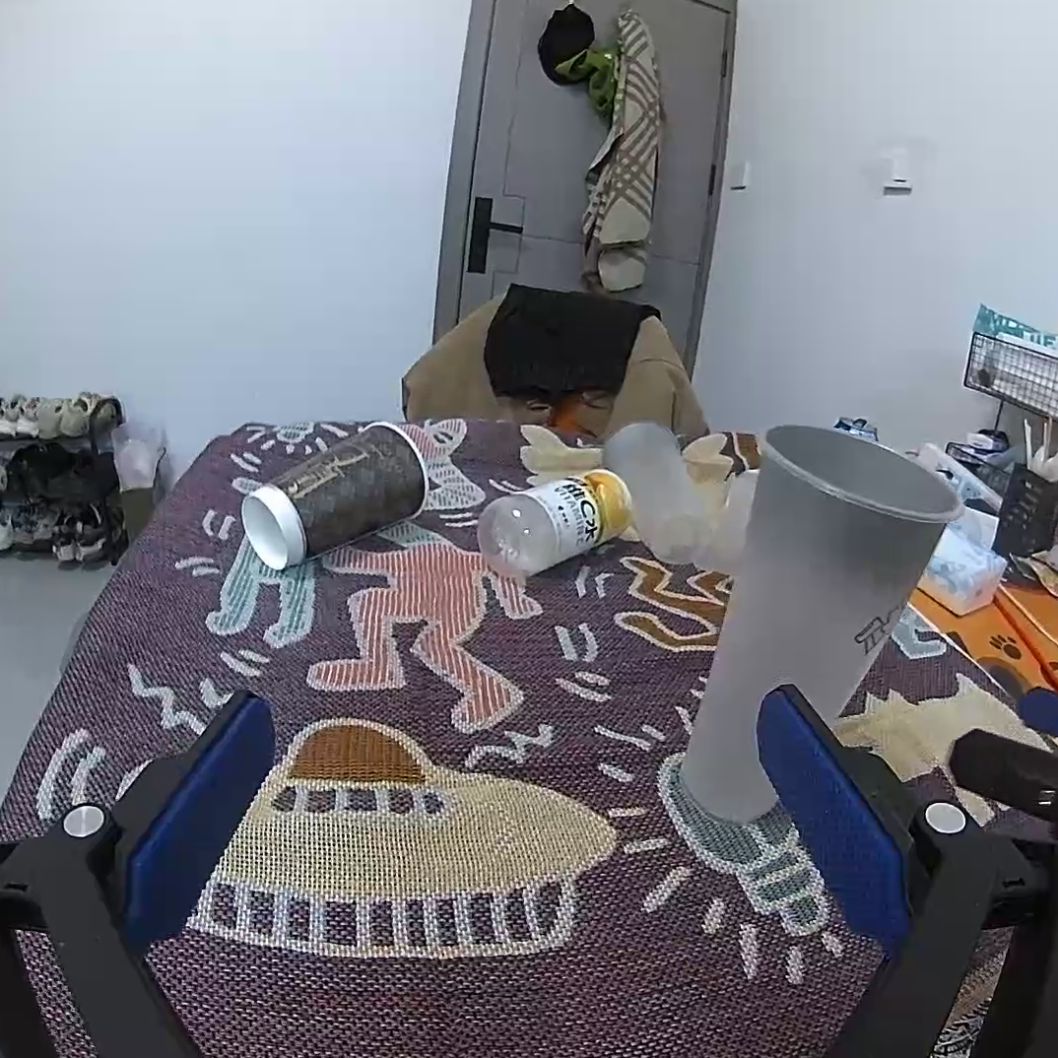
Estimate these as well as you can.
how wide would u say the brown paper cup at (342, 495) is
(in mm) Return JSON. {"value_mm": 73}
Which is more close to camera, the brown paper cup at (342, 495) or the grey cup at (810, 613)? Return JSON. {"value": "grey cup"}
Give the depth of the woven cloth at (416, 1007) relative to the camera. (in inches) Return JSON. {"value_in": 6.7}
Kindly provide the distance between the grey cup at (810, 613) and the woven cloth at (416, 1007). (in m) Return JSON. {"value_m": 0.207}
